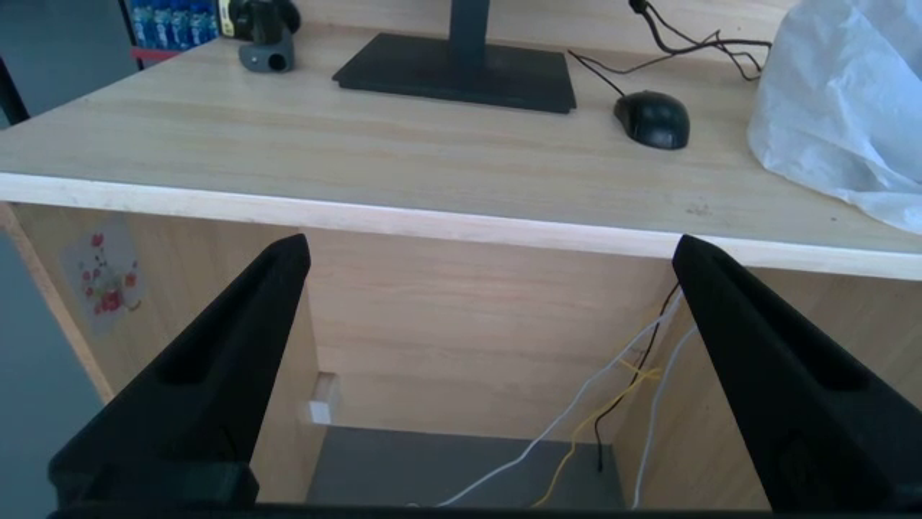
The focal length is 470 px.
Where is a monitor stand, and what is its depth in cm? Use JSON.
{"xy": [461, 72], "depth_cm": 45.8}
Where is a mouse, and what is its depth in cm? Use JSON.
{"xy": [654, 118], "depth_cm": 36.9}
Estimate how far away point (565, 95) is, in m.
0.432
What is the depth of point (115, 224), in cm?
37.3
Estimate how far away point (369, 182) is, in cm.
28.9
